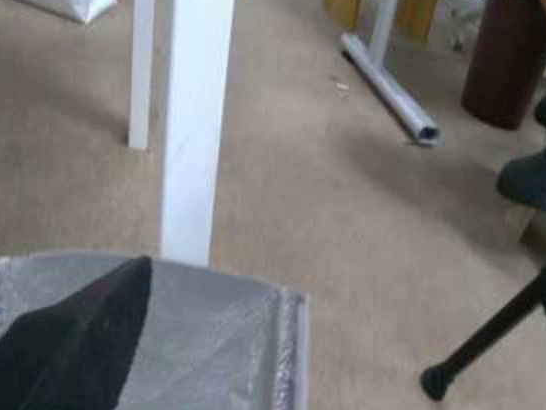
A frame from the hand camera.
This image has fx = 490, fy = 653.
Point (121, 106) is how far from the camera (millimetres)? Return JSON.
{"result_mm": 933}
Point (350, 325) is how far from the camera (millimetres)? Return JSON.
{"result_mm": 634}
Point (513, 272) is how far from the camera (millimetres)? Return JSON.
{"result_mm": 820}
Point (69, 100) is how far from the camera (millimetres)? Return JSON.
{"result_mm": 907}
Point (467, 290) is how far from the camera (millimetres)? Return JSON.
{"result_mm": 754}
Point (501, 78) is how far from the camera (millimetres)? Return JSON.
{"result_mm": 1307}
